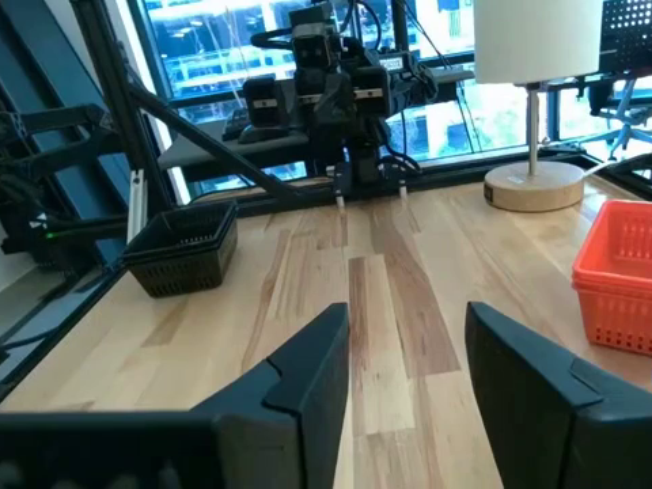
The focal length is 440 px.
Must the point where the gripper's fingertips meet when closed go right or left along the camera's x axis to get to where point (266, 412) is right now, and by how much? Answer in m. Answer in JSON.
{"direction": "left", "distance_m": 0.029}

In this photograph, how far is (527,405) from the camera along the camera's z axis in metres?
0.071

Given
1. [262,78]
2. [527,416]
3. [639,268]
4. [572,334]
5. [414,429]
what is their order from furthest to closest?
[262,78] > [639,268] > [572,334] > [414,429] > [527,416]

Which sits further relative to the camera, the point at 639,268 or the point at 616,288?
the point at 639,268

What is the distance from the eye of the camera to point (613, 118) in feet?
10.340

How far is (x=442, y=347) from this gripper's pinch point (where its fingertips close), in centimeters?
26.6

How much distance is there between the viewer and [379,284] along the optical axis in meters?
0.461

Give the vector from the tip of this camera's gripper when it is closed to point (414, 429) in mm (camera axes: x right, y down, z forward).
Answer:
(38, 104, 179)

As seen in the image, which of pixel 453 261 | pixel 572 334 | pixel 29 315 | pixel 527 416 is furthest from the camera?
pixel 29 315

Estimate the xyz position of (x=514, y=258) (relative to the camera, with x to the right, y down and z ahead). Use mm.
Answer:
(205, 16, 461)

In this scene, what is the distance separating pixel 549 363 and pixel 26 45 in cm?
344.0

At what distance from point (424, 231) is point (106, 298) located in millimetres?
404

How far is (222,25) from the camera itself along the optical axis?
2.860 m

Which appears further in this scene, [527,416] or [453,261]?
[453,261]

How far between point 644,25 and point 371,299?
2.616m

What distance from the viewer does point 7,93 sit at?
105.98 inches

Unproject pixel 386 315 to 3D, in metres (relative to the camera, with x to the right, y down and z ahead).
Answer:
(0.057, 0.066, 0.408)

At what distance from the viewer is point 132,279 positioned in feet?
1.994

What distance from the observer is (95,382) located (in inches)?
15.79

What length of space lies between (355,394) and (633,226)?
306 mm

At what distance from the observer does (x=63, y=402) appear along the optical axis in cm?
38.3

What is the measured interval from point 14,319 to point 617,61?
149.31 inches

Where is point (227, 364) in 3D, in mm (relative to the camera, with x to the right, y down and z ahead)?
(-83, 103, 388)

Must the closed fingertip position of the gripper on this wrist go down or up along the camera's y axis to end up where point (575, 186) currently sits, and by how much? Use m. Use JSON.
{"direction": "up", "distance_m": 0.099}

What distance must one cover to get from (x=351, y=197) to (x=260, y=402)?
2.283 feet

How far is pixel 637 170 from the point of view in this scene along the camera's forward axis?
23.97 inches

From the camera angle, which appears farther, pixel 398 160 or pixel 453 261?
pixel 398 160
